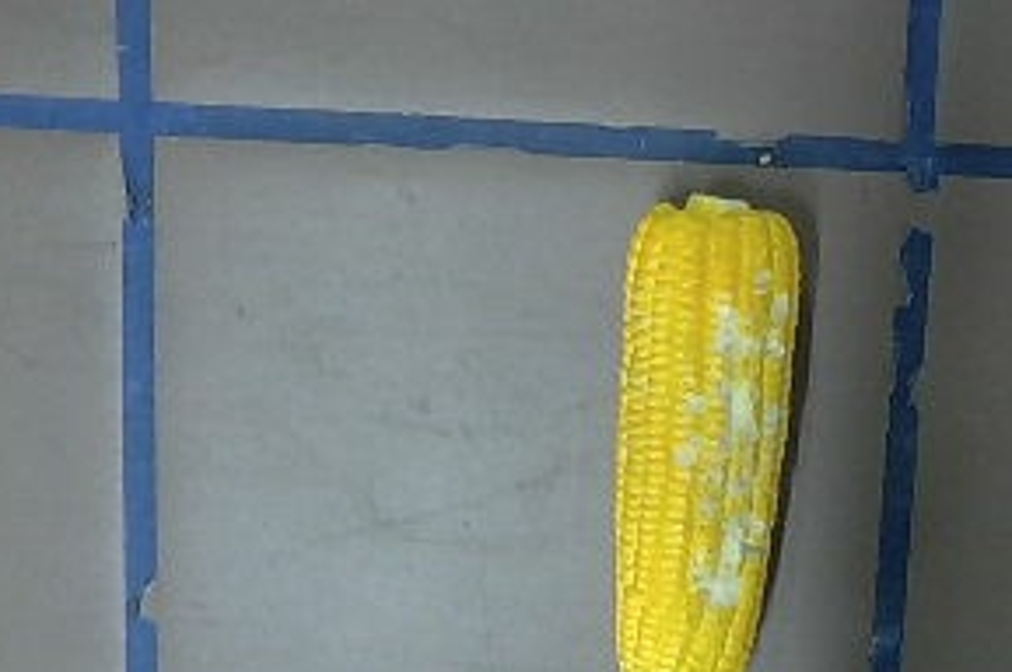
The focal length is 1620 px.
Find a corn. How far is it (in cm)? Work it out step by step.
Pixel: (712, 302)
Edges: (619, 488), (776, 499)
Size in the image = sqrt((776 - 619)^2 + (499 - 488)^2) = 157 px
True size ≈ 4.6 cm
Distance = focal length * true size / size in the image = 1620 * 4.6 / 157 = 47.5 cm
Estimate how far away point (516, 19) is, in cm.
49.1
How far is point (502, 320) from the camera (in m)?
0.51
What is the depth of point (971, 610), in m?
0.53
